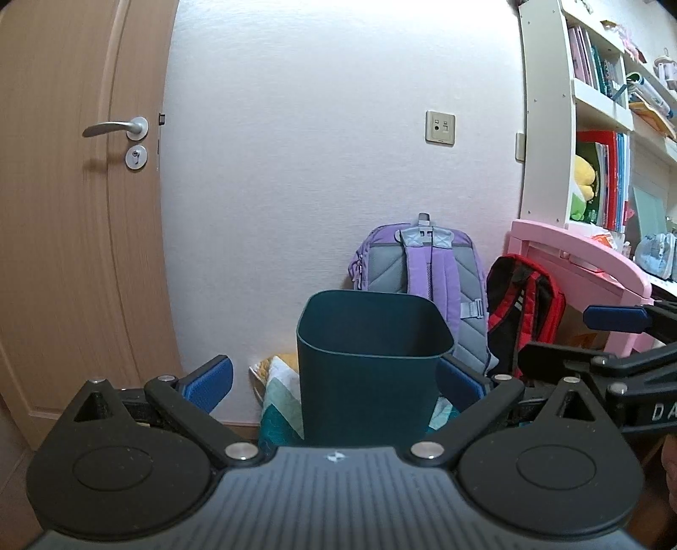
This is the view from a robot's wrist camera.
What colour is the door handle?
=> Silver
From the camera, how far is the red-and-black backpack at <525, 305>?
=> About 69.1 cm.
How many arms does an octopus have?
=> An octopus has eight arms.
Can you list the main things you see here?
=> A door, a bin, two backpacks, shelves with books, a wall socket and a gripper
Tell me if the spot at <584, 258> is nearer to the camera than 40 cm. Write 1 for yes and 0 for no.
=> 0
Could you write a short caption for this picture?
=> A robot gripper faces an open bin in a room with backpacks and a bookshelf.
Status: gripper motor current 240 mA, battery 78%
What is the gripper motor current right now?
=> The gripper motor current is 240 mA.
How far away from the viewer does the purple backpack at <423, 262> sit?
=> Depth: 71.5 cm.
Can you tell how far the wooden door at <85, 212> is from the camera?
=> It's roughly 54.1 cm from the lens.
